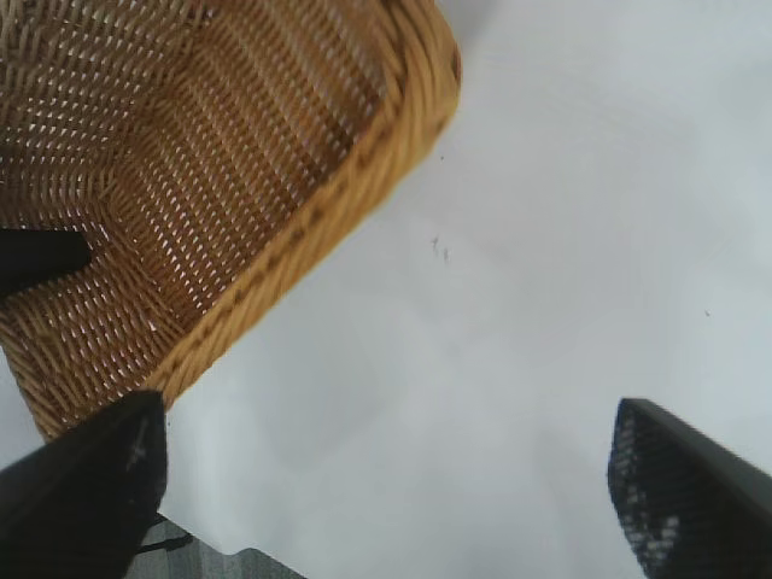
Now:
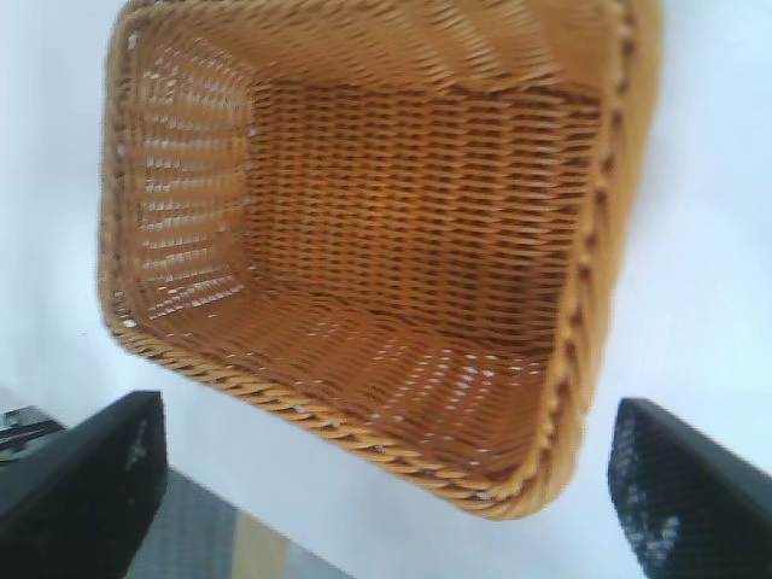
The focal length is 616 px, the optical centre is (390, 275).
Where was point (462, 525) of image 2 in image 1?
out of view
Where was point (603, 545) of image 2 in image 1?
out of view
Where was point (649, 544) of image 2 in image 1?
on the gripper
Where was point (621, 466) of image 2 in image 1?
on the gripper
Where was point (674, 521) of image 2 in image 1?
on the gripper
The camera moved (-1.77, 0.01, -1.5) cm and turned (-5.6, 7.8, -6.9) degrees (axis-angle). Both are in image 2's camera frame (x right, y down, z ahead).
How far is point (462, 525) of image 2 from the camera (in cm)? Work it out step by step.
Match in image 1: out of view, so can't triangulate
Estimated depth ≈ 32.1 cm
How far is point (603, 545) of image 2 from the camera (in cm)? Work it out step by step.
Match in image 1: out of view, so can't triangulate
Estimated depth ≈ 28.0 cm
